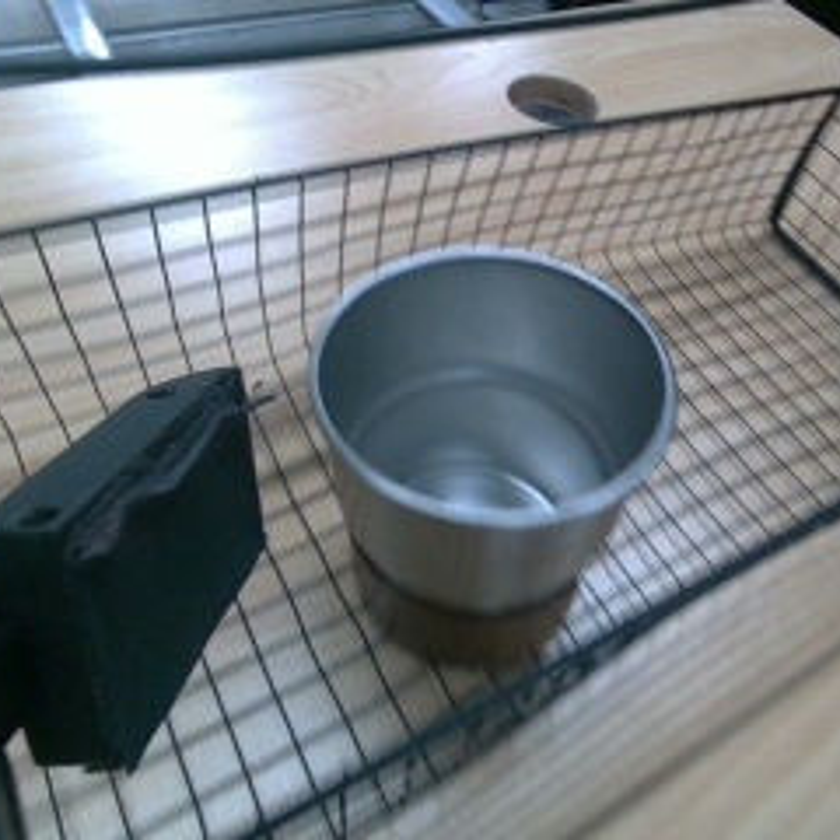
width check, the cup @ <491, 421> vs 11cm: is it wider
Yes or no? no
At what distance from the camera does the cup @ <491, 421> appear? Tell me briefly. The image puts the cup @ <491, 421> at a depth of 20.7cm.
